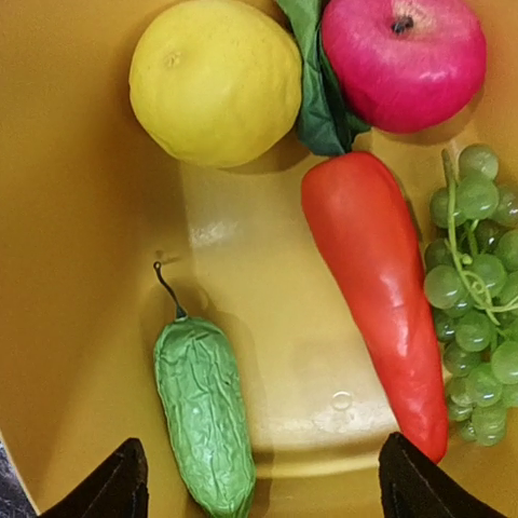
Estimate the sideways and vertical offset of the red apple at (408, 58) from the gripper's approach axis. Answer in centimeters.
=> Go 5 cm right and 11 cm up.
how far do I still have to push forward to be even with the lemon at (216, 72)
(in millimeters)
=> I'd say 72 mm.
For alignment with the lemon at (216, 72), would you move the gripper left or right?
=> I'd say left.
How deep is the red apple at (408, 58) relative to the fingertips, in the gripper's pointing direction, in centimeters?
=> 7 cm from the fingertips.
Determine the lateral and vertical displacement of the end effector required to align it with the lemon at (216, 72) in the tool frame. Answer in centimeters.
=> It's 2 cm left and 10 cm up in the gripper's frame.
